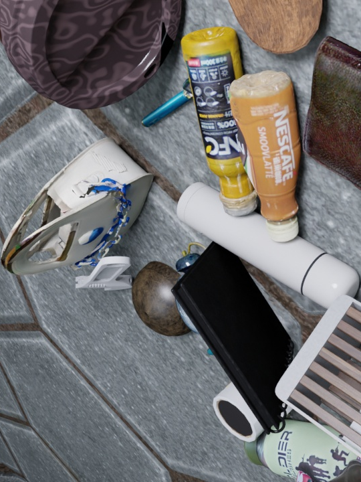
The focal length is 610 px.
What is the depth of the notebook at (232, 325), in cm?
65.8
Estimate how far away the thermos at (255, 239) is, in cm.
67.0
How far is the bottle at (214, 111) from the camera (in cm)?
61.4
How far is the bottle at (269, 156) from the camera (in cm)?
59.2
